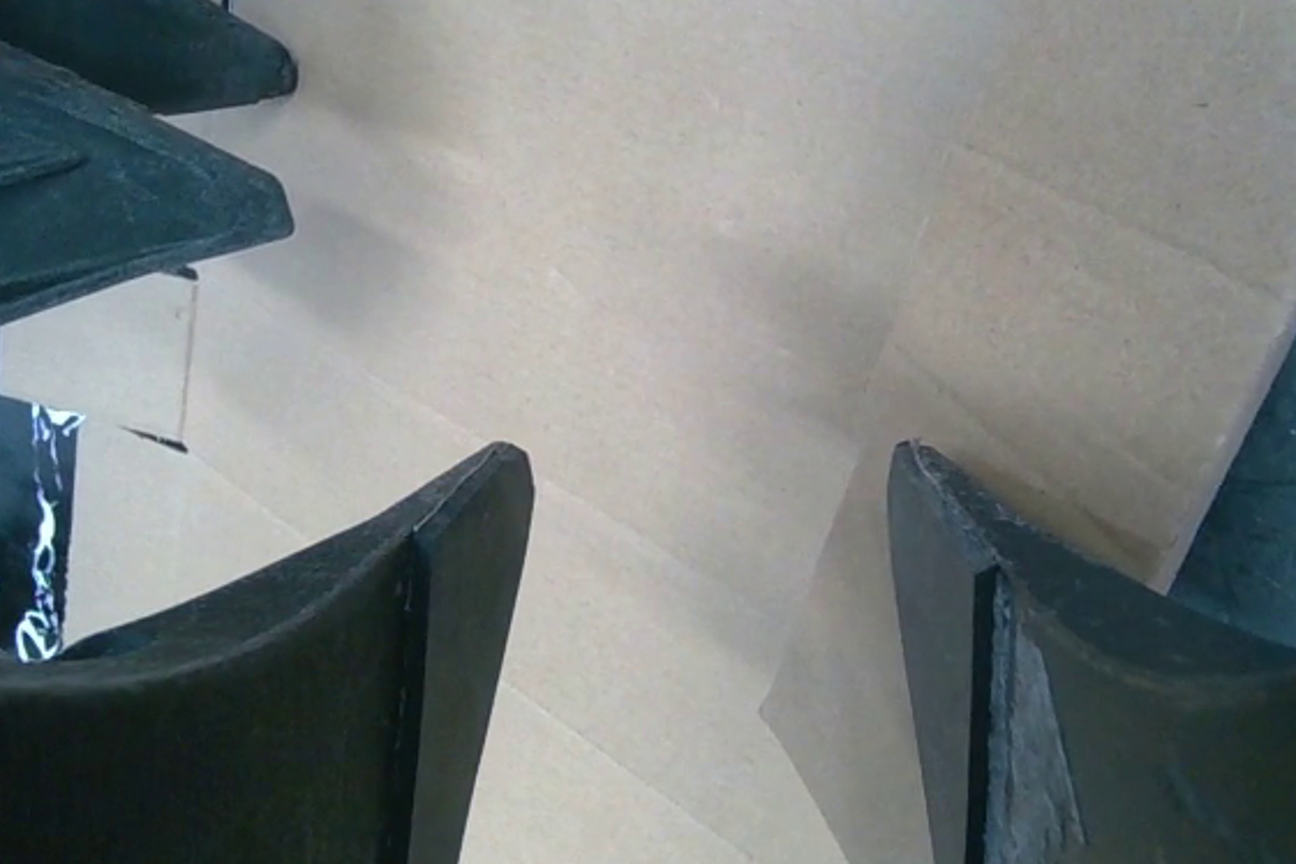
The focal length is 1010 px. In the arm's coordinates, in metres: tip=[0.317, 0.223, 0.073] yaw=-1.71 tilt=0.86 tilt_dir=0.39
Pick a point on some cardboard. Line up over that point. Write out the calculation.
Cardboard: at (661, 8)
Going straight down, the gripper lands at: (858, 396)
Gap right in the picture ≈ -0.043 m
Gap up in the picture ≈ 0.077 m
Picture right, in the arm's axes = (cos(yaw), sin(yaw)) = (cos(-1.71), sin(-1.71)) = (-0.139, -0.990)
Picture up, in the arm's axes = (-sin(yaw), cos(yaw)) = (0.990, -0.139)
Move = gap right * picture right + gap up * picture up = -0.043 * (-0.139, -0.990) + 0.077 * (0.990, -0.139) = (0.082, 0.032) m
Goal = tip + move = (0.317, 0.223) + (0.082, 0.032) = (0.399, 0.255) m
Distance to move = sqrt(0.082^2 + 0.032^2) = 0.088 m
Lined up before moving (within 0.02 m)? 0.088 >= 0.02, so no
